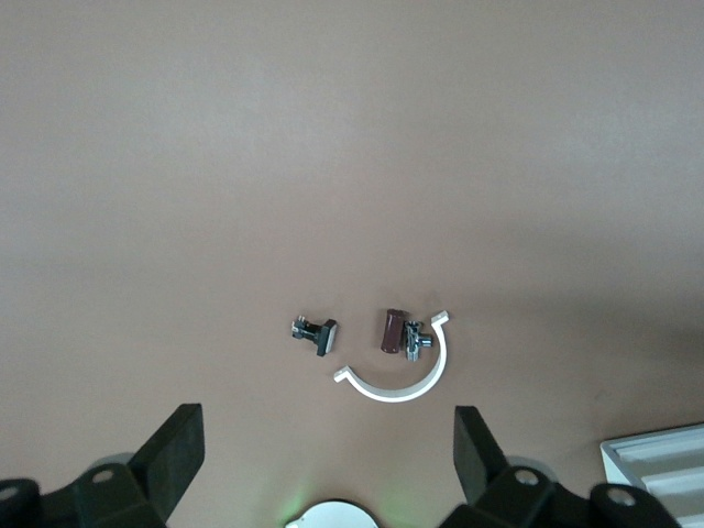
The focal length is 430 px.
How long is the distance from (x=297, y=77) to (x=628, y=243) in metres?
0.515

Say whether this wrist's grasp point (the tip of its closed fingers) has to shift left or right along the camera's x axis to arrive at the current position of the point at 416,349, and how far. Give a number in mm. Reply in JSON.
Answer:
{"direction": "right", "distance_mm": 101}

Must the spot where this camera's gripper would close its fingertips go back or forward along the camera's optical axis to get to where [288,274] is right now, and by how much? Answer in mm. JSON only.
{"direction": "forward", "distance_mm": 479}

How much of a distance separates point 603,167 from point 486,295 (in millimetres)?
233

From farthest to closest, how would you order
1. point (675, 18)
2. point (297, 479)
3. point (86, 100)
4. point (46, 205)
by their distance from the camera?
point (297, 479)
point (46, 205)
point (86, 100)
point (675, 18)

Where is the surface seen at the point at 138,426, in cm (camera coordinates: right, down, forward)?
(-37.3, 27.1, 72.6)

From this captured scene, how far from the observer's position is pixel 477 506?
9.5cm

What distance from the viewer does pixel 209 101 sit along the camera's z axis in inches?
23.41

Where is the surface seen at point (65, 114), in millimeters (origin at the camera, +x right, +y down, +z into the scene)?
(-422, -224, 615)

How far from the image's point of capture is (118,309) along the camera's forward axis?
0.680 m

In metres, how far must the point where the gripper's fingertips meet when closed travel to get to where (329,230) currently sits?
0.475

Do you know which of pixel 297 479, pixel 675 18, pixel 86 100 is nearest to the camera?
pixel 675 18

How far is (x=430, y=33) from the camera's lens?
0.553 meters

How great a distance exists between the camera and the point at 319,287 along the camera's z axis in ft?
2.114

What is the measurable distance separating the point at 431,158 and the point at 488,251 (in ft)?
0.509

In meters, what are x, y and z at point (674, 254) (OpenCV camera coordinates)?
(0.448, -0.020, 0.593)

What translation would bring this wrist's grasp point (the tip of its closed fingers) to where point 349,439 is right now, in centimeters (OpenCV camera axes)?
(0.0, 21.9, 53.6)

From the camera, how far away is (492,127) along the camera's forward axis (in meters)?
0.573

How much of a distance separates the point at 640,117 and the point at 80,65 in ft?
2.525

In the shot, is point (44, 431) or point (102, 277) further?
point (44, 431)

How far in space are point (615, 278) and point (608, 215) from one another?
0.094 meters

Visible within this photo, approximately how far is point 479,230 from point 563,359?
0.239 meters

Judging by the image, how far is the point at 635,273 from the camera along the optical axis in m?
0.603

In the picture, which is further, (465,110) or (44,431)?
(44,431)

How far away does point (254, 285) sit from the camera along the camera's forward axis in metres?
0.652

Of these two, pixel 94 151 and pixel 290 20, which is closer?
pixel 290 20

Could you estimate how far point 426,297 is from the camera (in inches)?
24.99
